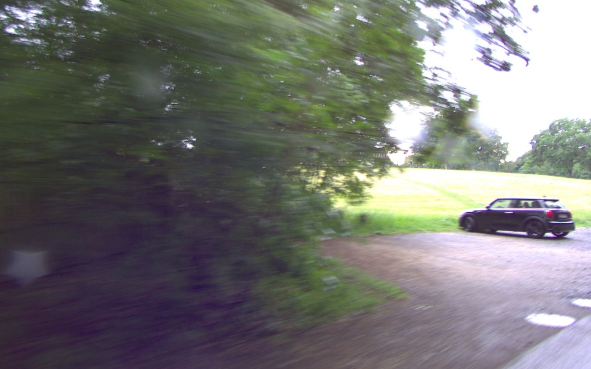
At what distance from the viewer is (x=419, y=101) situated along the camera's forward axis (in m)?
6.31

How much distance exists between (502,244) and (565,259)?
262cm

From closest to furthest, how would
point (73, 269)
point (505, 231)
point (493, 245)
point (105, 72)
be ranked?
point (105, 72) < point (73, 269) < point (493, 245) < point (505, 231)

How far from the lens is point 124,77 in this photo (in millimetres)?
2723

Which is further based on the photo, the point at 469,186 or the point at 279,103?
the point at 469,186

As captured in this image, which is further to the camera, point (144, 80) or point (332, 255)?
point (332, 255)

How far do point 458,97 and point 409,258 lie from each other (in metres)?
4.96

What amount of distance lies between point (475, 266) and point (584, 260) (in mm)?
3277

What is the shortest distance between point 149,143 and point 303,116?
3646mm

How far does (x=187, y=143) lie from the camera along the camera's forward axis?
619cm

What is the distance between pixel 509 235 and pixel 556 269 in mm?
7017

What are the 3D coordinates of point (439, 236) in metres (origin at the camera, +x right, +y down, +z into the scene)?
(4.81, 1.71, 14.84)

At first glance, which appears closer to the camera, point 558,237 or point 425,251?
point 425,251

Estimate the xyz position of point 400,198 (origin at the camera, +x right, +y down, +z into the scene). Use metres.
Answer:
(7.64, 1.00, 31.93)

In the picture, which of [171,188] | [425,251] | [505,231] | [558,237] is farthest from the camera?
[505,231]

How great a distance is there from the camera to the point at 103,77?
2.72 metres

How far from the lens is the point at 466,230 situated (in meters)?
17.4

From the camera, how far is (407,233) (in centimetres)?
1548

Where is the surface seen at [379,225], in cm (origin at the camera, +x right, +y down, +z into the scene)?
(310, 147, 1615)

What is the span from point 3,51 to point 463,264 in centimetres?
935

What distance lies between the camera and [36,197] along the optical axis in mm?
7289

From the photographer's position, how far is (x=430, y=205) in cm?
2746

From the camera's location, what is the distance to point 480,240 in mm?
14160
